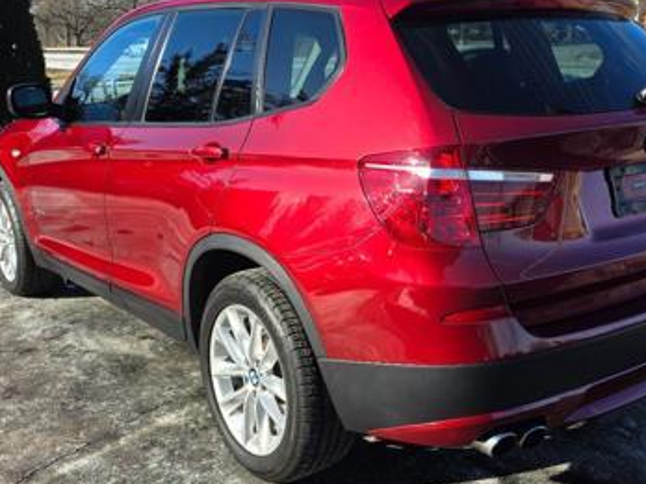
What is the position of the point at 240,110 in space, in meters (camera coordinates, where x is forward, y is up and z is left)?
(2.96, 0.48, 0.30)

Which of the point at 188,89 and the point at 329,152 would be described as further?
the point at 188,89

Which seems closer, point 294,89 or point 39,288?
point 294,89

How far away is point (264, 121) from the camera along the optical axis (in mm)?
2798

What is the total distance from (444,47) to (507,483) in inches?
62.7

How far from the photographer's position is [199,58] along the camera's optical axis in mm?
3332

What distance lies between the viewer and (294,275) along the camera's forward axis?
102 inches

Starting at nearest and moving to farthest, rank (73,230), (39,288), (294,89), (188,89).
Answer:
(294,89) → (188,89) → (73,230) → (39,288)

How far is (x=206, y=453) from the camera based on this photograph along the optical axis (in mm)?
3234

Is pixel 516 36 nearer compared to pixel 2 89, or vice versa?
pixel 516 36

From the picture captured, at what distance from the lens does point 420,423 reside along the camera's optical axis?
2361mm

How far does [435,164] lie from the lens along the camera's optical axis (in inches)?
86.6

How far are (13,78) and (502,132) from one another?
16.9m

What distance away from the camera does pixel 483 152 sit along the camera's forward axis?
2.21 m

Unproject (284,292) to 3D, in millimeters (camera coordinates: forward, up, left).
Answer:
(2660, -164, 122)

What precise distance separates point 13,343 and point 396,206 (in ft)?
9.80

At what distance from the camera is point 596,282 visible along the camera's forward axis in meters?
2.39

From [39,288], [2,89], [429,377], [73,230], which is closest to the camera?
[429,377]

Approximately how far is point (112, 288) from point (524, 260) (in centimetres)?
234

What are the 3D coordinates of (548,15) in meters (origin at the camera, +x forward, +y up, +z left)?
(2.71, 0.79, -0.78)

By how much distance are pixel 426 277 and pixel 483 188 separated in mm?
295

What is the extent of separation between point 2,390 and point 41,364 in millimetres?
298

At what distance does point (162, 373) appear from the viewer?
4.01 meters
